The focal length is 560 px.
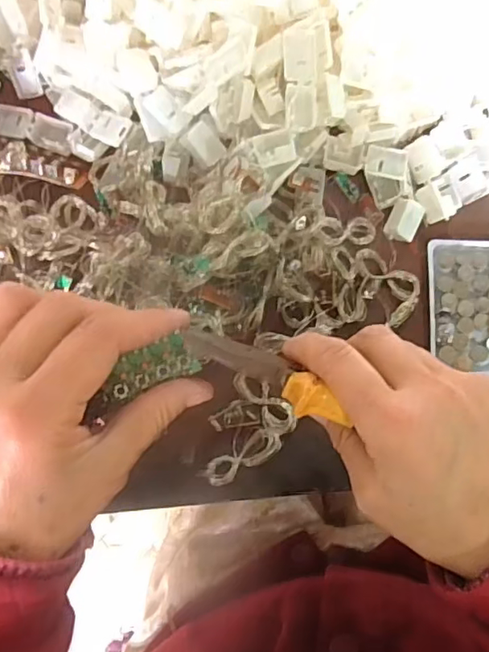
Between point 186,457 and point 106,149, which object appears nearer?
point 186,457

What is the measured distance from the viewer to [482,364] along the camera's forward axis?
35.5 cm

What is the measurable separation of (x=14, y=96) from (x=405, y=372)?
32.8 cm

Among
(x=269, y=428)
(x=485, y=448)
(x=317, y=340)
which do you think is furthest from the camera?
(x=269, y=428)

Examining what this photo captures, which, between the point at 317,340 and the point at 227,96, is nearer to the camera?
the point at 317,340

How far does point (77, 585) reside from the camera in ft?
3.294

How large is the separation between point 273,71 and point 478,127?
14.5 cm

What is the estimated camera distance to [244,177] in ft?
1.110

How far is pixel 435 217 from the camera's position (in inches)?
14.75

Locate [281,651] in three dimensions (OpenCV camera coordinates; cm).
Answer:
(2.6, 22.7, 36.8)

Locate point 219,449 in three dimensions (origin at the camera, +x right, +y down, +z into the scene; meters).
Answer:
(-0.014, 0.080, 0.352)

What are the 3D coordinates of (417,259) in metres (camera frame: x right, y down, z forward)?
(0.119, -0.045, 0.374)

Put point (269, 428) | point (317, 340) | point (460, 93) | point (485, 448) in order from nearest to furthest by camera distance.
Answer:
point (485, 448) → point (317, 340) → point (269, 428) → point (460, 93)

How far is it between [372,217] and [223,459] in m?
0.188

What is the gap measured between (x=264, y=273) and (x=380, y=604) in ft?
0.795

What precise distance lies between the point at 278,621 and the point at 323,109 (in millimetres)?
345

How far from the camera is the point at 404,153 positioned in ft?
1.234

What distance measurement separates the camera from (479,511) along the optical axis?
21.1 cm

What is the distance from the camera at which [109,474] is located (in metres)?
0.230

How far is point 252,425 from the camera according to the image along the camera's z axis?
13.70 inches

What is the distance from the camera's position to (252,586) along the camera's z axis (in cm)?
43.4

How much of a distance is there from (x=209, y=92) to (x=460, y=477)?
27.6 cm
